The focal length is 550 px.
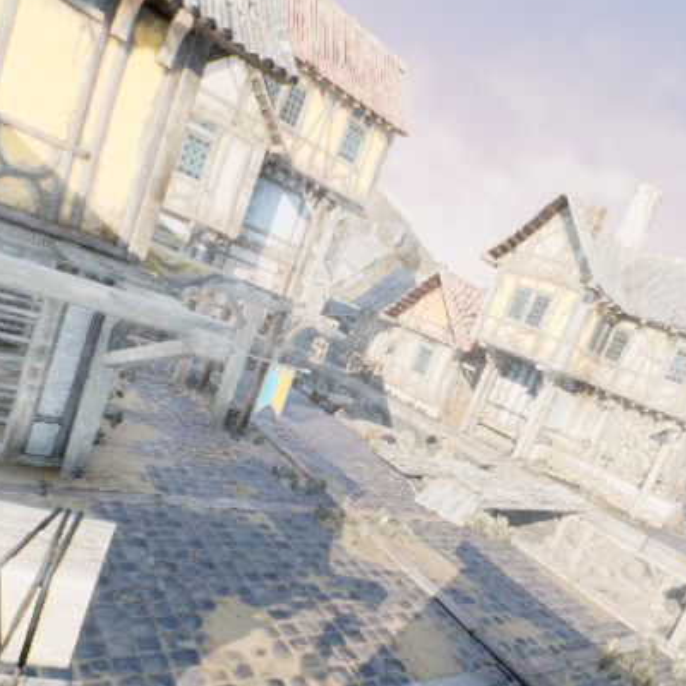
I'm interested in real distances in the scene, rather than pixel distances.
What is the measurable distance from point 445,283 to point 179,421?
622 inches

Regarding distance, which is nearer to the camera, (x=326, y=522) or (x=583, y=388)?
(x=326, y=522)

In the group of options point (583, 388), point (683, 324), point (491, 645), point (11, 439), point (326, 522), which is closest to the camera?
point (491, 645)

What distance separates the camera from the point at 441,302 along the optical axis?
83.8ft

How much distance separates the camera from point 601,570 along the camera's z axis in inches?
648

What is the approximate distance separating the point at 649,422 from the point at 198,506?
18.2m

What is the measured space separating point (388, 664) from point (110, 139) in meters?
6.92

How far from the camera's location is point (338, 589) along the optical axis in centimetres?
697

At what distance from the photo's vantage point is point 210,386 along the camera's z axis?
47.9ft

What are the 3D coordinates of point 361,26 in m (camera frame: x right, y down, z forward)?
(0.84, -11.60, 22.14)

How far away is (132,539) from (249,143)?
48.0 feet

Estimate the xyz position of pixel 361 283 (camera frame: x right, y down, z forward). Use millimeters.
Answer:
(2048, -5517, 55112)

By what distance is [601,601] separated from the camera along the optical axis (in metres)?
9.40

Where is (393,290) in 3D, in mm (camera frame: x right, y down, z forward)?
(3098, -2891, 32447)

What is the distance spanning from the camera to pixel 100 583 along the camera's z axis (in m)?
5.60

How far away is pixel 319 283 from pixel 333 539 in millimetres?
46888

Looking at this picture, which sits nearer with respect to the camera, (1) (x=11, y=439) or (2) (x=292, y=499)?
(1) (x=11, y=439)

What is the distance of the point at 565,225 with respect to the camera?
20116 mm

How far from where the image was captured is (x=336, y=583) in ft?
23.3

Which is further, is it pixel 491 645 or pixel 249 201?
pixel 249 201

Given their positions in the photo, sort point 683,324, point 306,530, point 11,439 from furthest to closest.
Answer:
point 683,324
point 306,530
point 11,439

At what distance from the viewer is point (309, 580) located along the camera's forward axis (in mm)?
6948

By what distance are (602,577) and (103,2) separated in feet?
60.6
